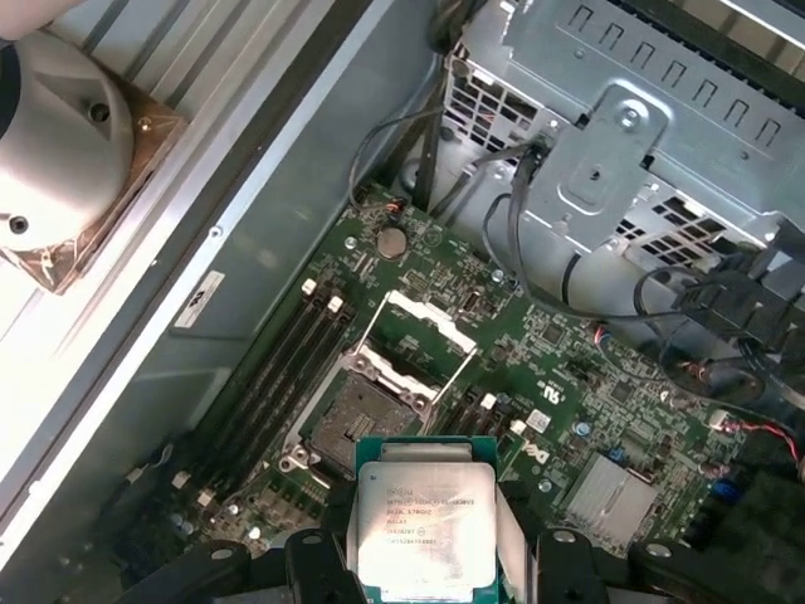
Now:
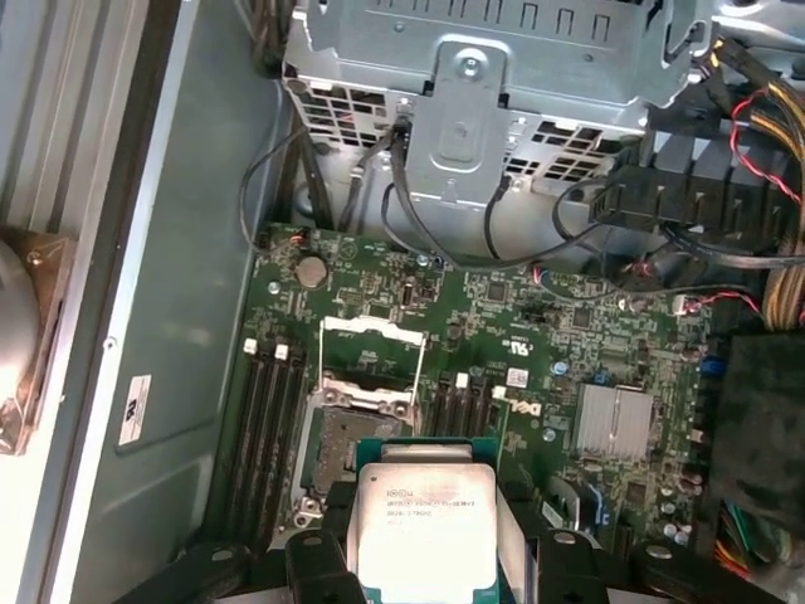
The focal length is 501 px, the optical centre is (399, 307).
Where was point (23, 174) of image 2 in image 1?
[165, 43]
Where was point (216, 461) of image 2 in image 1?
[232, 376]
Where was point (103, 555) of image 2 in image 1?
[116, 418]
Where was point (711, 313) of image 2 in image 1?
[744, 440]
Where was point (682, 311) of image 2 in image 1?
[718, 426]
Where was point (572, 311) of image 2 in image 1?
[615, 382]
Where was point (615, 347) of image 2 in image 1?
[640, 433]
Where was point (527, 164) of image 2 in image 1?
[633, 229]
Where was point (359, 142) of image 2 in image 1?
[484, 143]
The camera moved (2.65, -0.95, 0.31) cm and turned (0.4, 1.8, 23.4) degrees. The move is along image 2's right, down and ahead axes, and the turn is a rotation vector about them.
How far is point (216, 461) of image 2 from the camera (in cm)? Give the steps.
Same point in image 1: (232, 376)
Lens distortion: small
Without the rotation = (232, 376) rotated by (-0.4, -1.8, -23.4) degrees = (257, 445)
Disparity in x = 257 - 216 = 41 px
Pixels from centre = 257 - 399 = -142 px
Depth = (focal length · move right - pixels from centre · move ahead) / disparity = (501 · 2.65 - (-142) · 0.31) / 41 = (1327.65 - (-44.02)) / 41 = 1371.67 / 41 = 33.5 cm
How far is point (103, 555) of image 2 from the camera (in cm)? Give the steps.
Same point in image 1: (116, 418)
Lens distortion: small
Without the rotation = (116, 418) rotated by (-0.4, -1.8, -23.4) degrees = (165, 532)
Disparity in x = 165 - 103 = 62 px
Pixels from centre = 165 - 399 = -234 px
Depth = (focal length · move right - pixels from centre · move ahead) / disparity = (501 · 2.65 - (-234) · 0.31) / 62 = (1327.65 - (-72.54)) / 62 = 1400.19 / 62 = 22.6 cm
